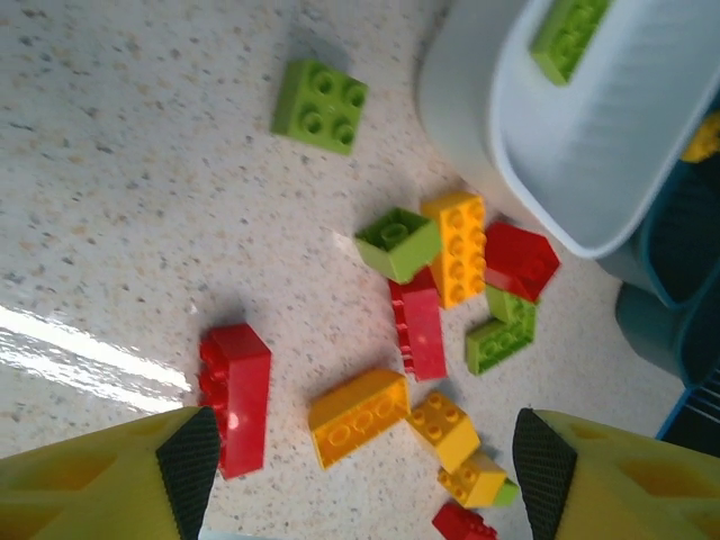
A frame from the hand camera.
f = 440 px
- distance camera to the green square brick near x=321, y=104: 17.7 cm
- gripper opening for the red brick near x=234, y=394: 3.1 cm
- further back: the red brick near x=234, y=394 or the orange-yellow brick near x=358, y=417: the orange-yellow brick
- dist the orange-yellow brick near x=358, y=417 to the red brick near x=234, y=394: 8.7 cm
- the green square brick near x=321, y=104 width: 3.5 cm
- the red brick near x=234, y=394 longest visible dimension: 7.0 cm
